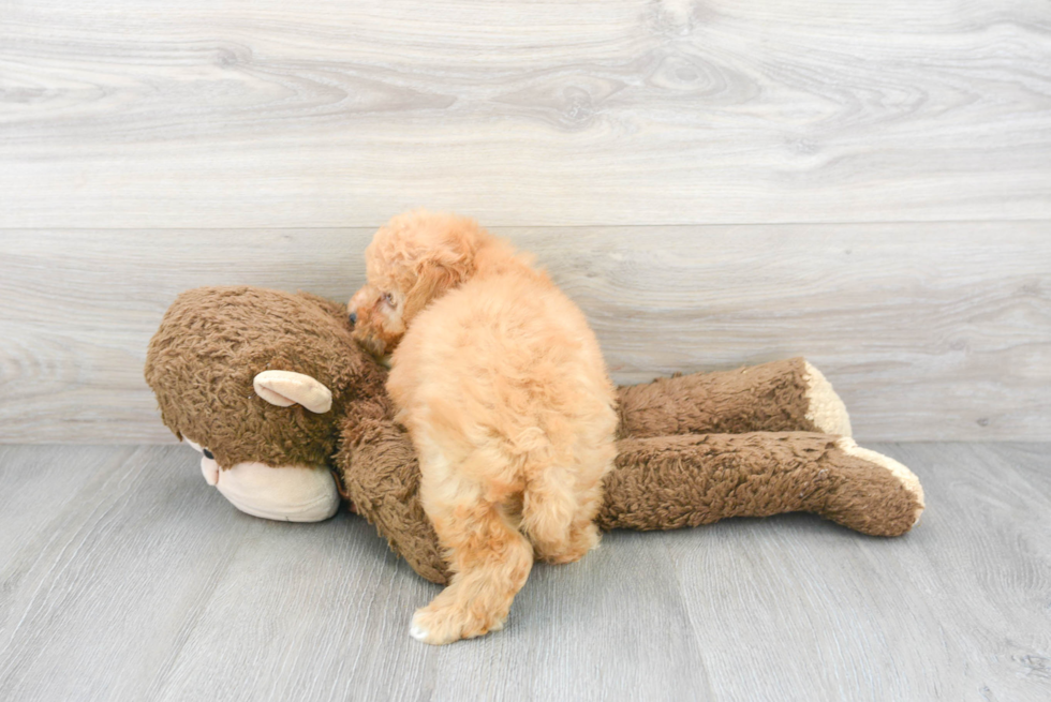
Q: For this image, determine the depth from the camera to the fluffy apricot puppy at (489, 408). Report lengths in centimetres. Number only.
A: 59.2
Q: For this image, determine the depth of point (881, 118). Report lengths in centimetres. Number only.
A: 75.5
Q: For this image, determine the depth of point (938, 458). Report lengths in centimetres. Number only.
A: 82.9
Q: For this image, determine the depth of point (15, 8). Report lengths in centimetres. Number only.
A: 72.6
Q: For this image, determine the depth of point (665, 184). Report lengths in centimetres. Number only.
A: 76.3
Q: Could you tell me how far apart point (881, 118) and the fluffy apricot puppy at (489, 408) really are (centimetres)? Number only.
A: 42.8
